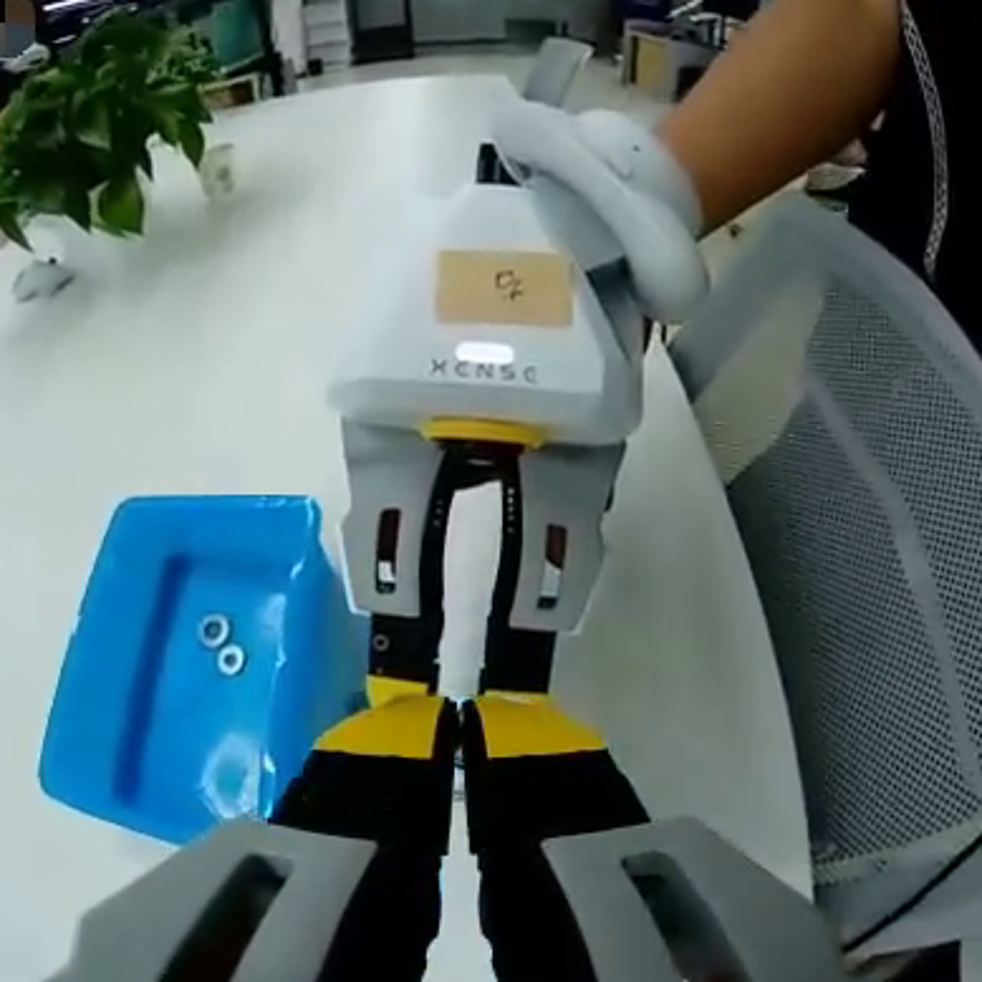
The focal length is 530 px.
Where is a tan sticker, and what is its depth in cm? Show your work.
Position in the image: (485, 289)
Edge pixels: (438, 286), (572, 291)
Apparent size = sqrt((572 - 438)^2 + (291 - 286)^2) = 134 px
Real size: about 2.4 cm
Depth = focal length * real size / apparent size = 530 * 2.4 / 134 = 9.5 cm
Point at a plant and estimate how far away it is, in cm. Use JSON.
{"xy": [122, 89], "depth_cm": 38.5}
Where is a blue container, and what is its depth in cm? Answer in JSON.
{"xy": [172, 743], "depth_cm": 21.2}
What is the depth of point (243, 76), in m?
1.338
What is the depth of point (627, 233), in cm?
9.2
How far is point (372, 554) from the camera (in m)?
0.164
